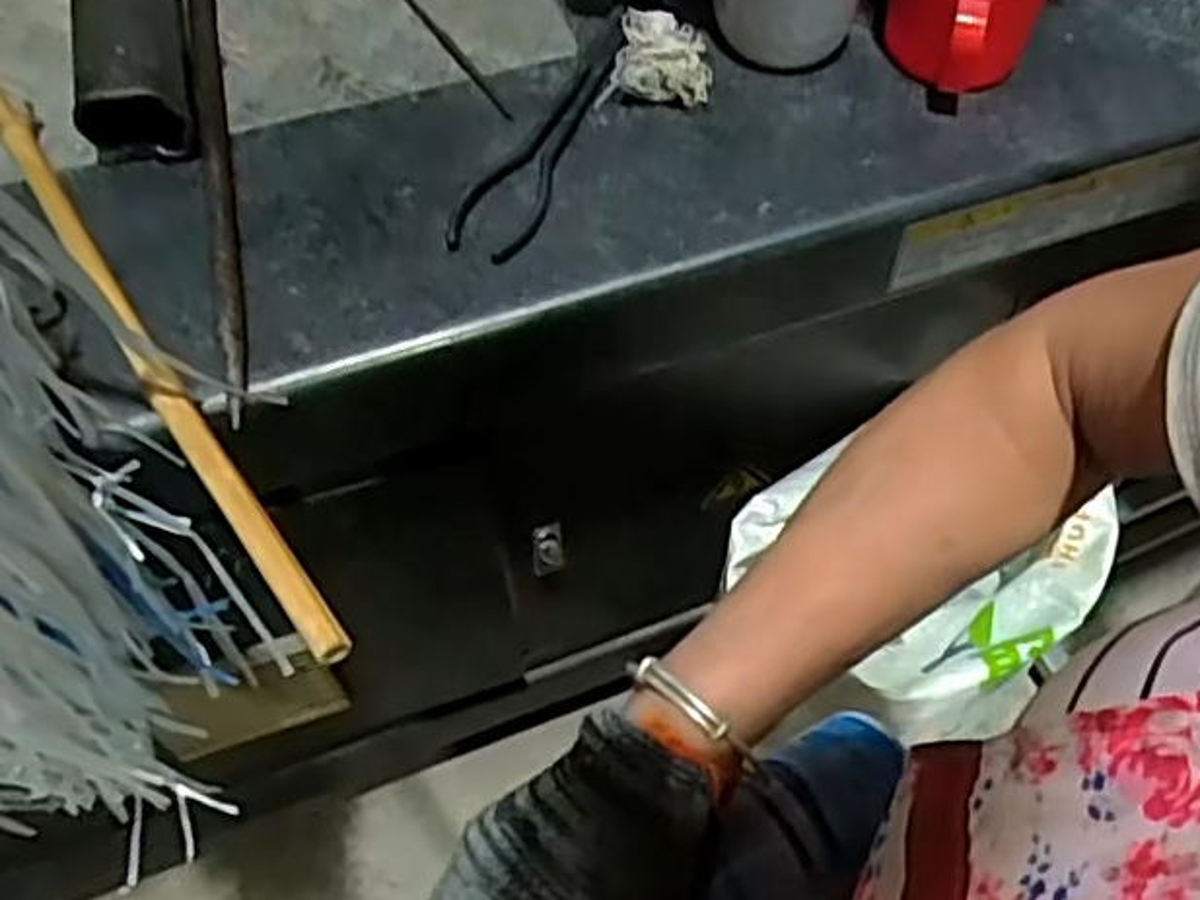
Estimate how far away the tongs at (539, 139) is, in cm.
73.3
